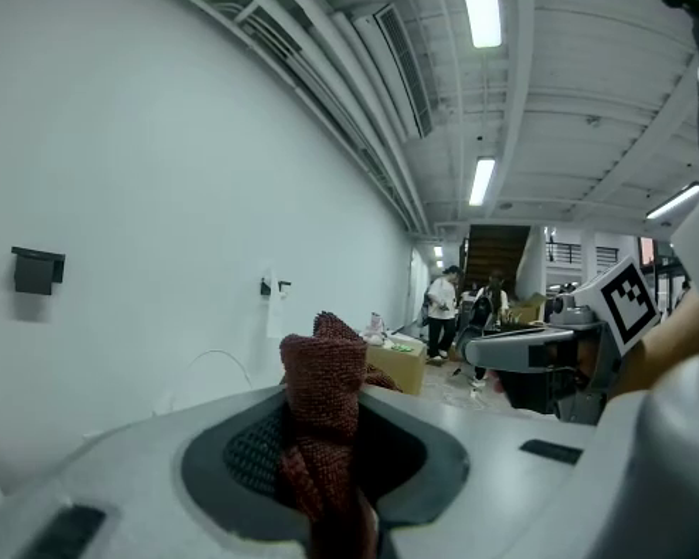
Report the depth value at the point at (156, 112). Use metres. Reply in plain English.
The point at (156, 112) sits about 0.54 m away.

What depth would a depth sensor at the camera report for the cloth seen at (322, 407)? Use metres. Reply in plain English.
The camera is 0.07 m from the cloth seen at (322, 407).

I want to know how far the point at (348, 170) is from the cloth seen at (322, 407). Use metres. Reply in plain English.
~2.36 m

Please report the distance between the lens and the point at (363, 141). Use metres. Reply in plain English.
The camera is 1.99 m from the point at (363, 141).

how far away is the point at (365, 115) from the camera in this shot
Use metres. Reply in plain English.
That's 1.56 m.

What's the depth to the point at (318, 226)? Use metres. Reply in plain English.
Depth: 1.71 m.

